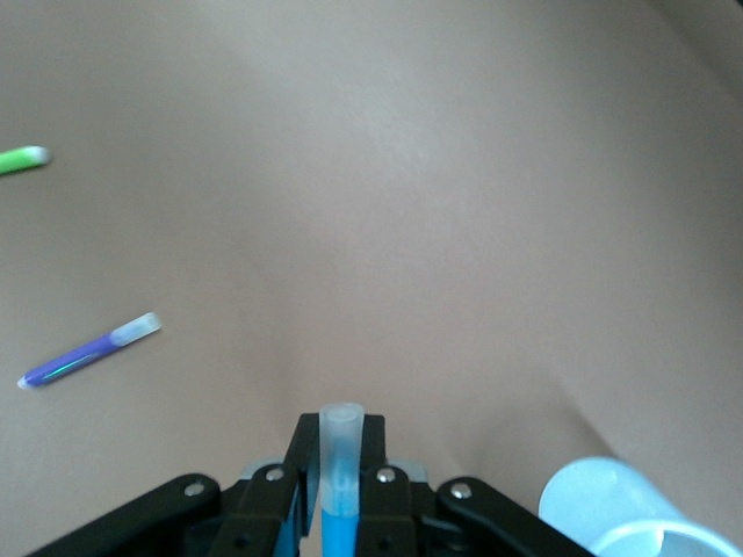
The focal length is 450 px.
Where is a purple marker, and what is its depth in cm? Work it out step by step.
Pixel: (143, 325)
Endpoints: (20, 386), (158, 319)
Apparent size = sqrt((158 - 20)^2 + (386 - 319)^2) = 153 px
Physical size ≈ 13.3 cm
Distance = focal length * physical size / apparent size = 450 * 13.3 / 153 = 39.1 cm
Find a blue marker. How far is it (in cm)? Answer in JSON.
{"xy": [341, 420], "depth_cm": 14.5}
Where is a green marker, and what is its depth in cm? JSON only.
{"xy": [27, 157], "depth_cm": 39.1}
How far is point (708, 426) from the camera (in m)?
0.293
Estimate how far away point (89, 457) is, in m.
0.372
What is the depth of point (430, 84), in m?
0.341
